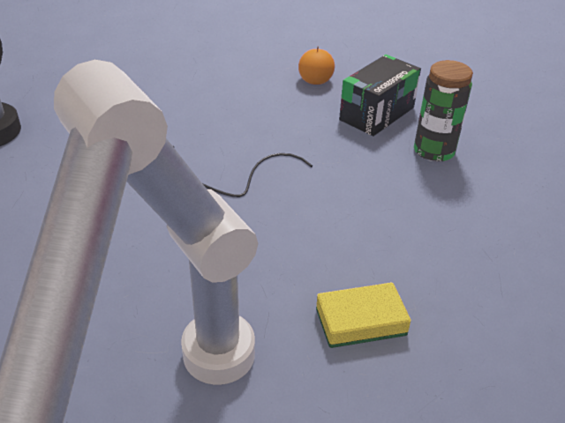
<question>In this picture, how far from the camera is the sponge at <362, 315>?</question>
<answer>77.7cm</answer>
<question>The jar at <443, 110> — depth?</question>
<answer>98.4cm</answer>
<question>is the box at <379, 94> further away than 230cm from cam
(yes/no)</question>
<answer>No</answer>
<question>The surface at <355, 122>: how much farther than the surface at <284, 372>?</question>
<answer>36.5cm</answer>
